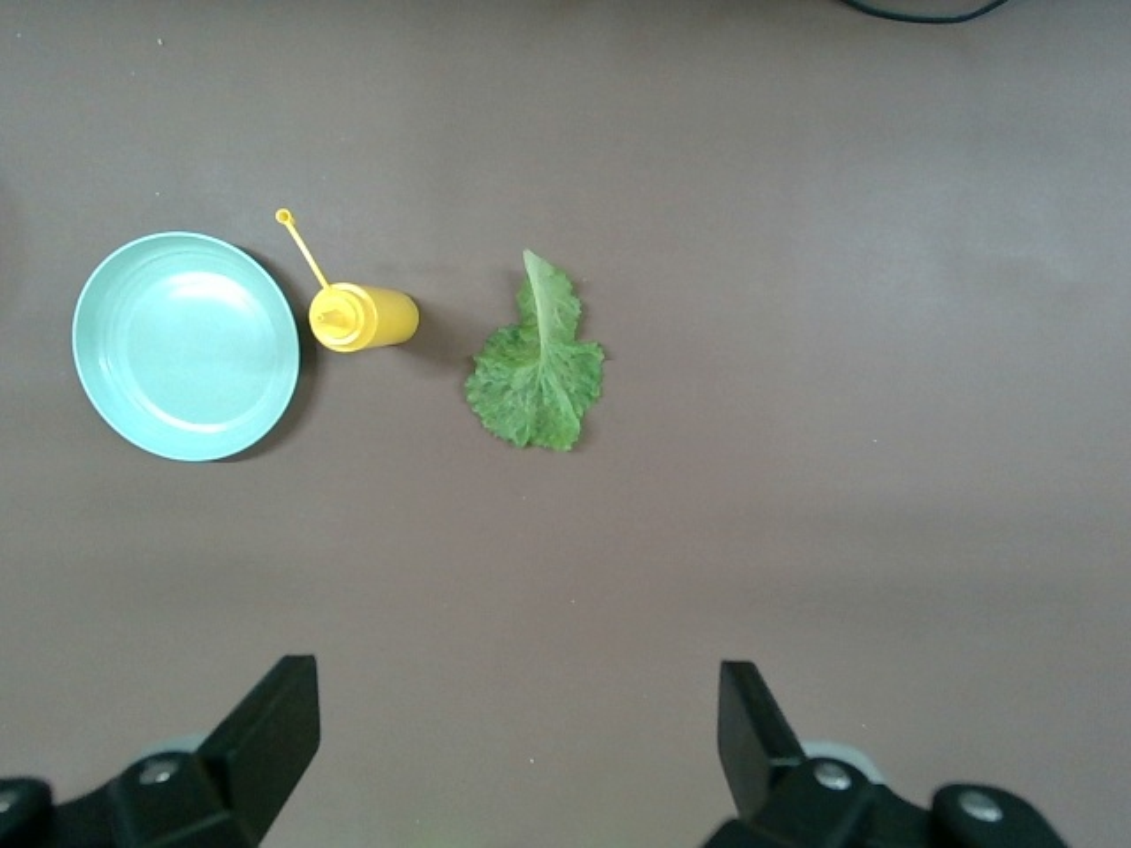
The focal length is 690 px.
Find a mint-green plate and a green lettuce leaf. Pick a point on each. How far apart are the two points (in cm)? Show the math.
Mint-green plate: at (182, 334), depth: about 60.6 cm
Green lettuce leaf: at (532, 387), depth: about 60.2 cm
Offset across the image: about 31.7 cm
Depth offset = 60.6 - 60.2 = 0.4 cm
Straight-line distance = sqrt(offset across the image^2 + depth offset^2) = sqrt(31.7^2 + 0.4^2) = 31.7 cm
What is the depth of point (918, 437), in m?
0.622
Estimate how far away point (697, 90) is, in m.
0.581
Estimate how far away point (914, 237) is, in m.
0.597
